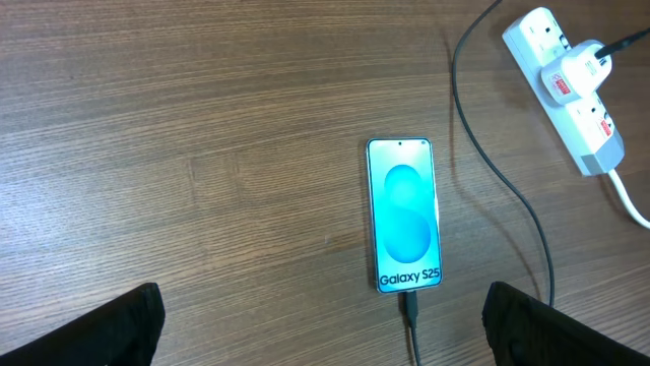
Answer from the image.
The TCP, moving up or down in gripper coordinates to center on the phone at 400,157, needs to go 4.6 centimetres down.
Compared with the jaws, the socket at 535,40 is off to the right.
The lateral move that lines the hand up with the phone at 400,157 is 7.4 centimetres to the right.
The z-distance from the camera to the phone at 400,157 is 32.3 centimetres.
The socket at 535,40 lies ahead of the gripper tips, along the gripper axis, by 32.7 centimetres.
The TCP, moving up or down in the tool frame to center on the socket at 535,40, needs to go 5.6 centimetres up.
